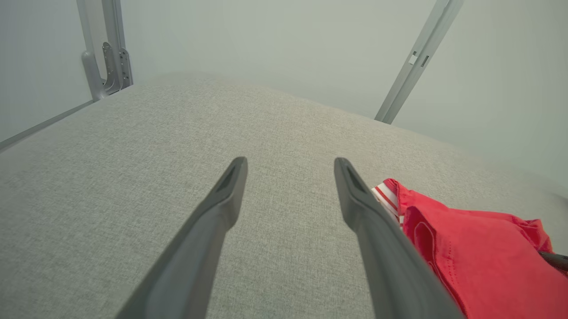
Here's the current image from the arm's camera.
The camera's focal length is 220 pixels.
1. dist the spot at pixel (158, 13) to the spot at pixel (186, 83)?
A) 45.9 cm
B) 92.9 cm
A) 45.9 cm
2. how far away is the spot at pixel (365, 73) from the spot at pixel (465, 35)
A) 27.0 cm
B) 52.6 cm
A) 27.0 cm
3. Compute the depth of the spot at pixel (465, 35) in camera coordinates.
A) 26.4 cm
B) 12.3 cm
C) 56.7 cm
C) 56.7 cm
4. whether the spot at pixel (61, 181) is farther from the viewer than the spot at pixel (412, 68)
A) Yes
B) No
B) No
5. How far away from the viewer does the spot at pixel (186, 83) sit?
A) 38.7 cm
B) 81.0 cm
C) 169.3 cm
A) 38.7 cm
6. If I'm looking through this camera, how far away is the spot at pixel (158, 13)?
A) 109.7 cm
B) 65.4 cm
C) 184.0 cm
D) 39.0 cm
B) 65.4 cm
